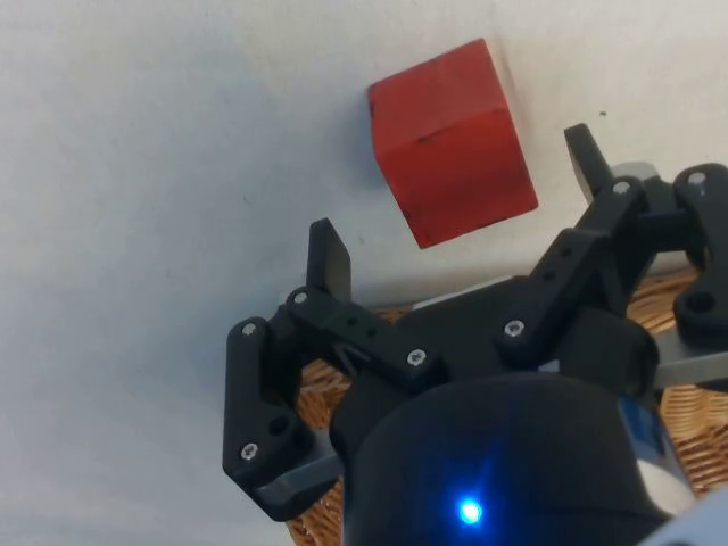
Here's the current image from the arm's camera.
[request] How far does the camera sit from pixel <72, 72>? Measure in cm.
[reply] ~26.8 cm.
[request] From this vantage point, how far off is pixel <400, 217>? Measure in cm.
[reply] ~32.3 cm.
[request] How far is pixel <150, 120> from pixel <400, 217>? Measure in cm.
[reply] ~11.7 cm.
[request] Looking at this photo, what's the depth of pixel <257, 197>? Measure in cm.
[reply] ~31.1 cm.
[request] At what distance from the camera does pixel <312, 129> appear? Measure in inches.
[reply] ~11.4 in.
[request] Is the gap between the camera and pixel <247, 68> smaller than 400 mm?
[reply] Yes.
